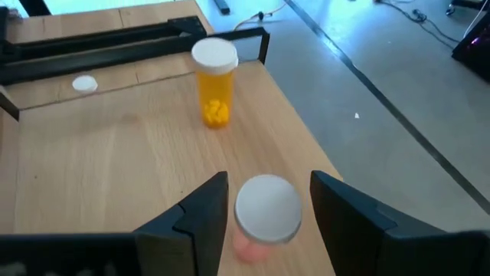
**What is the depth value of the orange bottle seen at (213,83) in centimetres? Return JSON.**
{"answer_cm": 15.1}

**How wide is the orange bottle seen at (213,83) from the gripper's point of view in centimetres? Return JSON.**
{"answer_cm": 2.4}

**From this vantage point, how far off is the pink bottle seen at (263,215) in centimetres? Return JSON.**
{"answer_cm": 9.2}

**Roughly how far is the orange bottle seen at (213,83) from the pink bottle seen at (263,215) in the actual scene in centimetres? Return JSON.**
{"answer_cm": 9.0}

